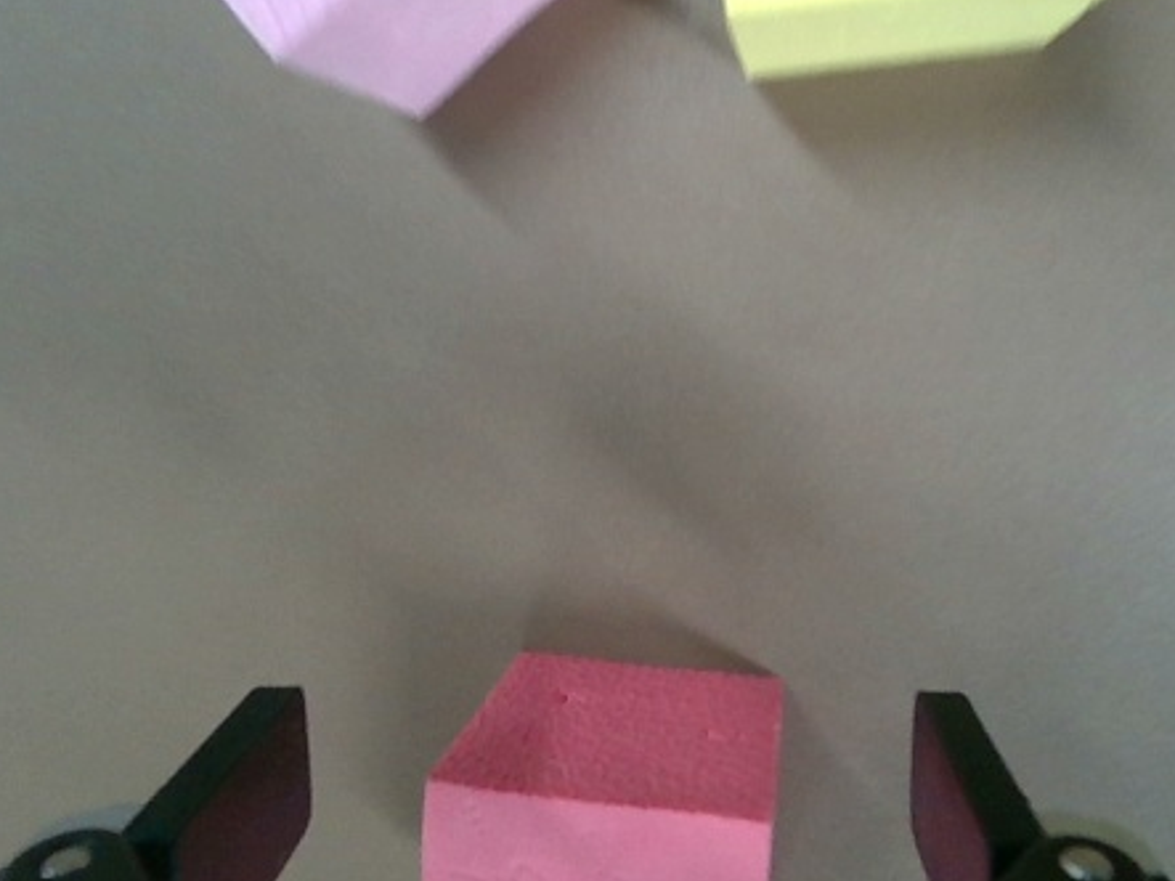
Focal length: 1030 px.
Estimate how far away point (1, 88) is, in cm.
23.5
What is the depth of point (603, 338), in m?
0.222
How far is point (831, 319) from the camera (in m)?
0.215
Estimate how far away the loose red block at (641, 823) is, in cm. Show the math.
Real size ~ 5.9 cm
Endpoints: (422, 818), (772, 826)
Apparent size = sqrt((772 - 422)**2 + (826 - 818)**2) = 350 px
Distance from the camera = focal length * real size / apparent size = 1030 * 5.9 / 350 = 17.4 cm
